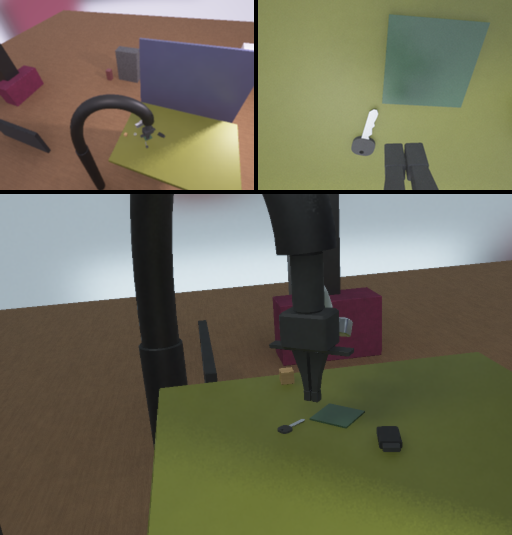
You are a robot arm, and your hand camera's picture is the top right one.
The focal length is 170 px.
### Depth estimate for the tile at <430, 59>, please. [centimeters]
10.7 cm.

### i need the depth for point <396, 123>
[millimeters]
135 mm.

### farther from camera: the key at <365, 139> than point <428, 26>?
Yes.

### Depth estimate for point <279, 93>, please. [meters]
0.119 m.

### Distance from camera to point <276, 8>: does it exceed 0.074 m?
Yes.

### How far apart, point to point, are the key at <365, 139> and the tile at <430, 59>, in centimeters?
8.0 cm.

